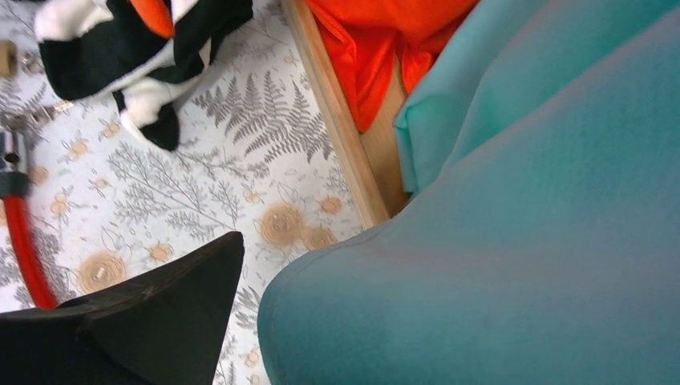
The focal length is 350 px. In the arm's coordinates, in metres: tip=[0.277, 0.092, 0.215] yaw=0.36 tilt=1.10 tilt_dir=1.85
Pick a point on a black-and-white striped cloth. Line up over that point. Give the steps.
Black-and-white striped cloth: pixel (105, 55)
Spot straight below the gripper: (314, 259)
Gap right in the picture: about -0.192 m
Gap up in the picture: about 0.176 m
Picture right, in the arm's axes = (cos(yaw), sin(yaw)) = (cos(0.36), sin(0.36)) = (0.936, 0.352)
Picture up, in the arm's axes = (-sin(yaw), cos(yaw)) = (-0.352, 0.936)
Move = gap right * picture right + gap up * picture up = -0.192 * (0.936, 0.352) + 0.176 * (-0.352, 0.936) = (-0.242, 0.097) m
Target = tip + move = (0.277, 0.092) + (-0.242, 0.097) = (0.035, 0.189) m
Length of the move = sqrt((-0.242)^2 + 0.097^2) = 0.261 m
Already lined up (within 0.02 m)? 0.261 >= 0.02, so no
